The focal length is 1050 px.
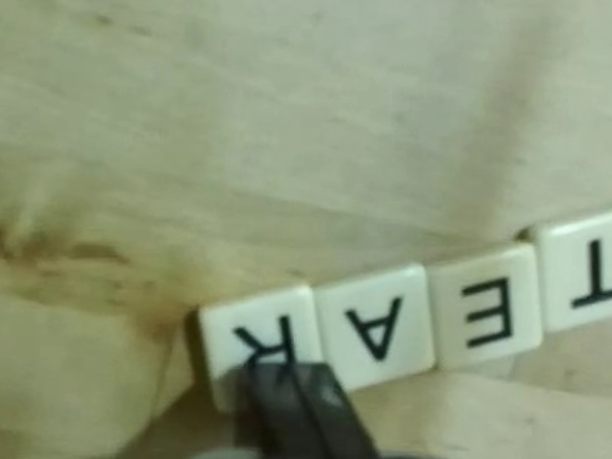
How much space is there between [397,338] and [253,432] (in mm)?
36

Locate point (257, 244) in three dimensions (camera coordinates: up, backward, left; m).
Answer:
(-0.002, -0.170, 0.008)

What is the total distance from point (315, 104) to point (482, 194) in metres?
0.033

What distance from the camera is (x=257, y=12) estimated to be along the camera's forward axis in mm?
160

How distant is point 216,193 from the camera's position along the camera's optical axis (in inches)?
6.51

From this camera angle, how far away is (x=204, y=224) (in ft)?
0.545

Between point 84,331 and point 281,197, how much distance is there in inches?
1.49

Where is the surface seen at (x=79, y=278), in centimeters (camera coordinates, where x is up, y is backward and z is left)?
(-0.8, -16.1, 3.5)

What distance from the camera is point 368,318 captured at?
17.5 centimetres

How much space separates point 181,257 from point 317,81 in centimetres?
3.4

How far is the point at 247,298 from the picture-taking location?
0.170m

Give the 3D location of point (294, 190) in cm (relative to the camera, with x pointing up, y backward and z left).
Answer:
(0.6, -16.9, 0.2)

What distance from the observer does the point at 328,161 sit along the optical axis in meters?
0.170

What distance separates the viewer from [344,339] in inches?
6.89

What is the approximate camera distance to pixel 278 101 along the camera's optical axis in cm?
16.5

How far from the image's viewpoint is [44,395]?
0.165 m
